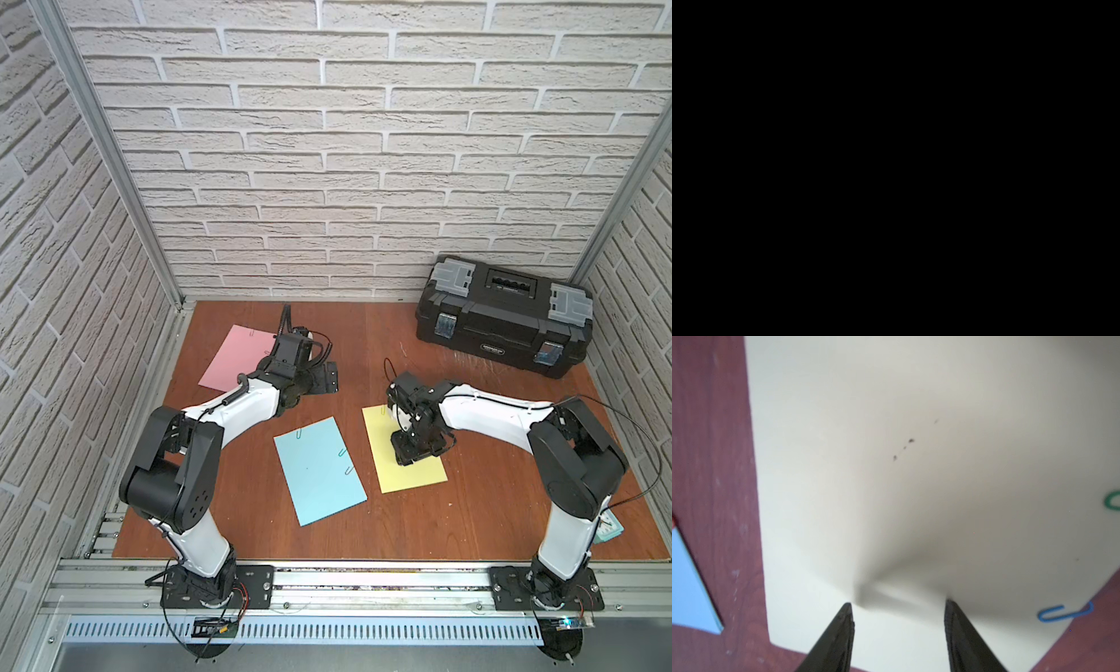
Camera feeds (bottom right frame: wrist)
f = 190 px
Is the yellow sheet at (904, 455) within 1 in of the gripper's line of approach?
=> No.
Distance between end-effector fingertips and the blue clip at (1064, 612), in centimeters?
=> 7.7 cm.
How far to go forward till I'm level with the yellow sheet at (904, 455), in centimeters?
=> 0.9 cm.
